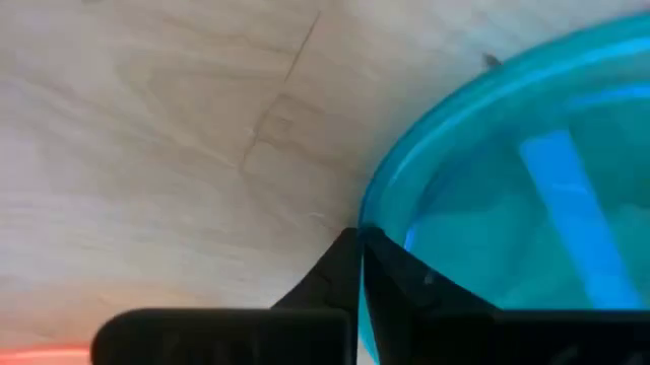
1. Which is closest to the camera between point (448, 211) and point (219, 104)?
Point (219, 104)
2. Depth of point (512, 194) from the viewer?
~10.5 cm
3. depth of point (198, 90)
~8.3 cm
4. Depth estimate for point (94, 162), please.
~8.9 cm
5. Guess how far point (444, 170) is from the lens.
~10.0 cm
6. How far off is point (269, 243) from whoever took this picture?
~10.6 cm
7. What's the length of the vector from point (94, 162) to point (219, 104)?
~3.9 cm
